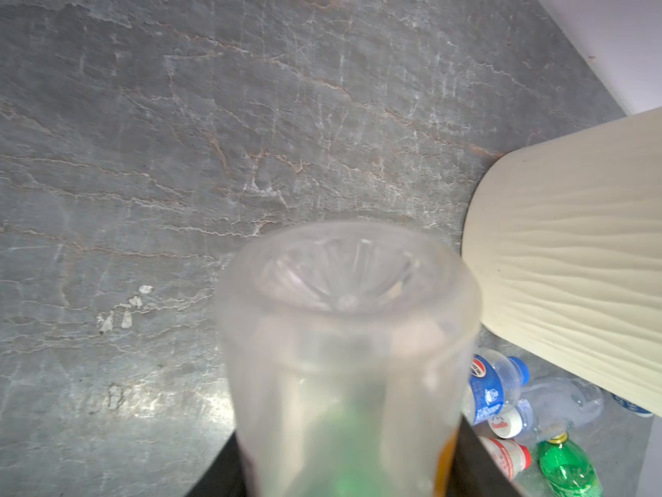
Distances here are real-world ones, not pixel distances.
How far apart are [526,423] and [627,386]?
0.139m

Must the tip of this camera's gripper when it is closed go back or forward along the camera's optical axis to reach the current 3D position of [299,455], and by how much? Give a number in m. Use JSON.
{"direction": "back", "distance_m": 0.023}

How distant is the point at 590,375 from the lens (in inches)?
8.53

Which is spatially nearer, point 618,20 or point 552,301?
point 552,301

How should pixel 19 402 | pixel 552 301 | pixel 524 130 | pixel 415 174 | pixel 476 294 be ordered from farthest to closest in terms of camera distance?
pixel 524 130 > pixel 476 294 > pixel 415 174 > pixel 552 301 > pixel 19 402

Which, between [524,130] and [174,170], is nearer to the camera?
[174,170]

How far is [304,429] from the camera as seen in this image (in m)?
0.072

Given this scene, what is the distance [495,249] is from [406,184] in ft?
0.336

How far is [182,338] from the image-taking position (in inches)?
8.07

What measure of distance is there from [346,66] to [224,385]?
10.15 inches

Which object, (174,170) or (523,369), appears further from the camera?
(523,369)

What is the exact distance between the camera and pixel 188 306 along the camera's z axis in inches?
8.05

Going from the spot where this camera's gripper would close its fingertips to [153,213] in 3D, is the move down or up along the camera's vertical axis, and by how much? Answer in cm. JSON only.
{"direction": "up", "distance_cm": 7.2}

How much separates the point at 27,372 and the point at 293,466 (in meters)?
0.201

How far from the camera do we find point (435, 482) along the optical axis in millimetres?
57

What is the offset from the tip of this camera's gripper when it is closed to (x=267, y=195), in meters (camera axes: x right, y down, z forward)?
(-0.053, -0.088, 0.123)

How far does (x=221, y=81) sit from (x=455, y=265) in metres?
0.261

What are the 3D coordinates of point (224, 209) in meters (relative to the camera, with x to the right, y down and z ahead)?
(-0.077, -0.027, 0.208)

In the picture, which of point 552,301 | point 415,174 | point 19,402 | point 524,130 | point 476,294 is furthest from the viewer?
point 524,130

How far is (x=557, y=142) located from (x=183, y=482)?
41.0 cm

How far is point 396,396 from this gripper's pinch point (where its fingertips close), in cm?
2.5

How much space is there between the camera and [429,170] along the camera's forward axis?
0.897 ft

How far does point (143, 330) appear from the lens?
0.196m

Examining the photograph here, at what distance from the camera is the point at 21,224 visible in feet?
0.555

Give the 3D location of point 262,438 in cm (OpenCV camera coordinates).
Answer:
(-1.7, 4.4, 7.0)

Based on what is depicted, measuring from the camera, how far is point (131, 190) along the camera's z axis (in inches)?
7.33

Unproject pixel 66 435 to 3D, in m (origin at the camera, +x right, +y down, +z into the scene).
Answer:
(-0.165, 0.109, 0.186)
